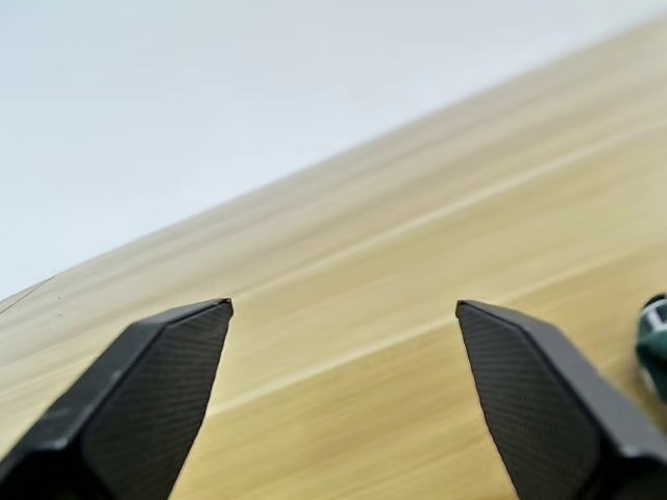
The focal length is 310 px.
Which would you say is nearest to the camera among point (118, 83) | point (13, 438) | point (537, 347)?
point (537, 347)

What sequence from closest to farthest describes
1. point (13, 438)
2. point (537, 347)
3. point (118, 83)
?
point (537, 347), point (13, 438), point (118, 83)

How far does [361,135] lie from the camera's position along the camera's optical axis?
0.48 metres

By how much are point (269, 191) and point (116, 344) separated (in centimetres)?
46.4

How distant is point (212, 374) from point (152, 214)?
0.49 meters

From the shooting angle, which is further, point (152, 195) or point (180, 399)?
point (152, 195)

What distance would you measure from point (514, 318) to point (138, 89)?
509 millimetres

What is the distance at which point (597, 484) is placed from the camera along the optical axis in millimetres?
46

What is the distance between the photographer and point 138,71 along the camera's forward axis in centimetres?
39.8

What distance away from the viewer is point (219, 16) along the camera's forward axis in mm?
382

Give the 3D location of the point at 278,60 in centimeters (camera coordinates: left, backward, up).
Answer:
(7.6, -41.2, 27.0)

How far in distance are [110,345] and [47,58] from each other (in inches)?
20.59

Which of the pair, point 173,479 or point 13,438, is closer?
point 173,479

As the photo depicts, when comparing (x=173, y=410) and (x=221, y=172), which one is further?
(x=221, y=172)

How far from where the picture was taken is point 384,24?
40.9 centimetres

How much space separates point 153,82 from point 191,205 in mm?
166

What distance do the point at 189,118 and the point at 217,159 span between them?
6.1 centimetres

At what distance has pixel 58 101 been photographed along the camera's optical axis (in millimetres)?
403

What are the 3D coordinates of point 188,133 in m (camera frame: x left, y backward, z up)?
(0.207, -0.440, 0.187)

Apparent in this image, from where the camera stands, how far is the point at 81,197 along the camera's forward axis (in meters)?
0.46

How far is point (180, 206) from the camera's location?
1.608ft

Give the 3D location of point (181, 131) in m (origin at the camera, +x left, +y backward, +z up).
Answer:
(0.215, -0.438, 0.189)

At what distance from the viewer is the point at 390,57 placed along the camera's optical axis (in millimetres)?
429
